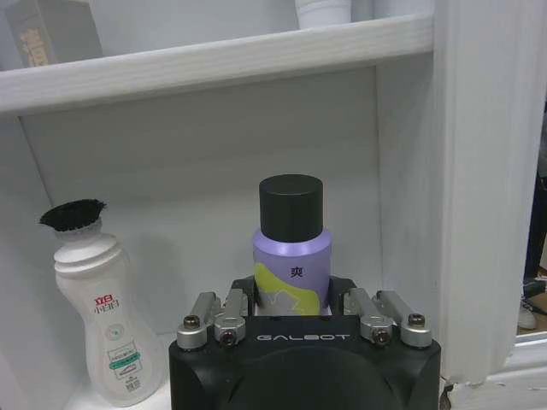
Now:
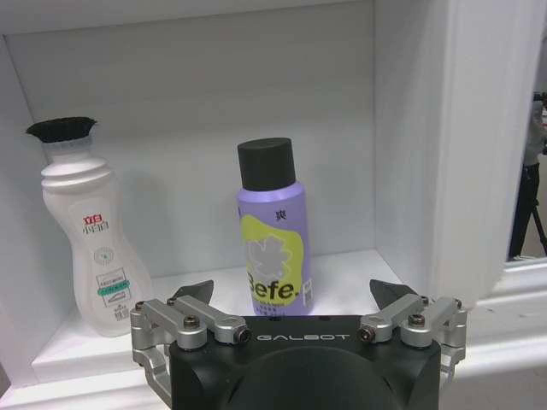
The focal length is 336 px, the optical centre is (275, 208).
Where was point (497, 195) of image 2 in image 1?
[502, 278]
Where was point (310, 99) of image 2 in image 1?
[314, 162]
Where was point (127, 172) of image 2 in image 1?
[136, 237]
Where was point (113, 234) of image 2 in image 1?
[123, 311]
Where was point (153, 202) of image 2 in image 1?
[162, 264]
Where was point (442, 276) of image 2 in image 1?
[450, 354]
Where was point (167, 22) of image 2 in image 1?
[172, 97]
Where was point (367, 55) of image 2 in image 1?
[369, 118]
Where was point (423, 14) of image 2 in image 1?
[422, 104]
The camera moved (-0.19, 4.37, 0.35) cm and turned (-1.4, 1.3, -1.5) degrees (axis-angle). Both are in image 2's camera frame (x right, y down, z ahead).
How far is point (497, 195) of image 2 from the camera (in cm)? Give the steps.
Match in image 1: (502, 278)
Lens distortion: small
Without the rotation = (502, 278) rotated by (1.4, -1.3, 1.5) degrees = (488, 274)
Parallax in y = 274 − 195 = 79 px
Pixels from centre = 274 − 208 = 66 px
Depth = (focal length × move down − pixels from centre × move ahead) / parallax = (336 × 4.37 − 66 × 0.35) / 79 = (1468.32 − 23.1) / 79 = 1445.22 / 79 = 18.3 cm
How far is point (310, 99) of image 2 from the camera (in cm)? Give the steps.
Match in image 1: (314, 162)
Lens distortion: small
Without the rotation = (314, 162) rotated by (1.4, -1.3, 1.5) degrees = (308, 155)
Parallax in y = 155 − 99 = 56 px
Pixels from centre = 155 − 208 = -53 px
Depth = (focal length × move down − pixels from centre × move ahead) / parallax = (336 × 4.37 − (-53) × 0.35) / 56 = (1468.32 − (-18.55)) / 56 = 1486.87 / 56 = 26.6 cm
